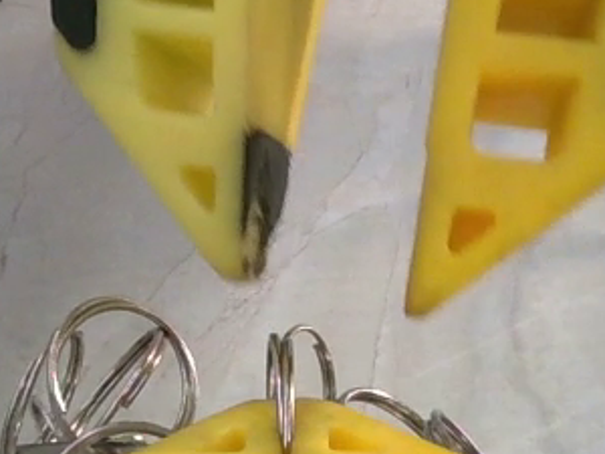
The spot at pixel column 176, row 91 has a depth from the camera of 101 mm.
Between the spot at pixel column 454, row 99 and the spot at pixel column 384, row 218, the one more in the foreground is the spot at pixel column 454, row 99.
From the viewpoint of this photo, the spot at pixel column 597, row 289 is 299 mm away.
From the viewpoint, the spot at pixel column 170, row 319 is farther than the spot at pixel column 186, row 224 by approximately 185 mm.
